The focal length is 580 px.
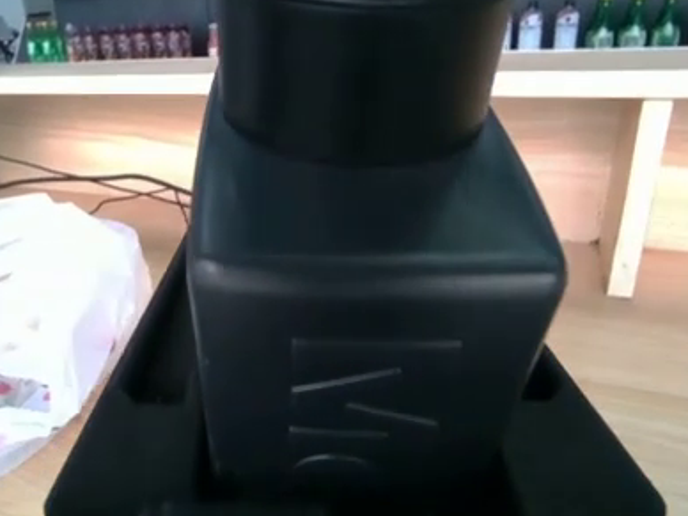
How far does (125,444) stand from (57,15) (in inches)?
101.58

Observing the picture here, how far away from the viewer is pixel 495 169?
0.068 metres

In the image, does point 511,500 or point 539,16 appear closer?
point 511,500

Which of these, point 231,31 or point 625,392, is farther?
point 625,392

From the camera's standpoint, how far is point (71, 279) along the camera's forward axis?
0.386 metres

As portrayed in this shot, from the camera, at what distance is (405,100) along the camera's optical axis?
61mm

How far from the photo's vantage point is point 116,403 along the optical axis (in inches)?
2.99

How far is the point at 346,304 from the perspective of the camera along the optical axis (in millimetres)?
57

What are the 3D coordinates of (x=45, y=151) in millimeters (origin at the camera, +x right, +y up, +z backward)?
(-413, 147, -751)

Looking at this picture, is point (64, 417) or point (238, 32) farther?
point (64, 417)

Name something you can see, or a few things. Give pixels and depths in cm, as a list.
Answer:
- black bottle [367, 286]: 5.6 cm

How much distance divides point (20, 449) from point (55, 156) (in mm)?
539

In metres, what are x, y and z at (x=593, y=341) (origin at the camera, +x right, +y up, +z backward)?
(0.177, -0.060, -0.434)

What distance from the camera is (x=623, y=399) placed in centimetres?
38.1

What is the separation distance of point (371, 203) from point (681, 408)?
38.5 centimetres

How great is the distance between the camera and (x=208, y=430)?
0.226 ft

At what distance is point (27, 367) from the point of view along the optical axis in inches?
14.59
